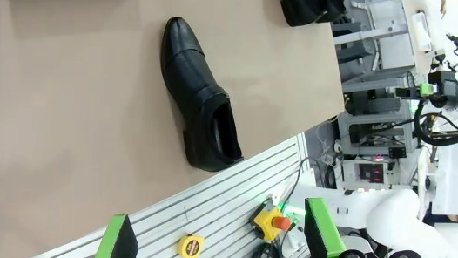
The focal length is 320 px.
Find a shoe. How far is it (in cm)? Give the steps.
Location: (212, 149)
Opposite edges: (175, 17), (220, 169)
Size in the image = sqrt((220 - 175)**2 + (169 - 17)**2) = 159 px
Physical size ~ 27.0 cm
Depth = focal length * physical size / size in the image = 320 * 27.0 / 159 = 54.3 cm
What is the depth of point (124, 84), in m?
0.49
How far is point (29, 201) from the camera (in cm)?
38.2
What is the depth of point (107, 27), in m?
0.47
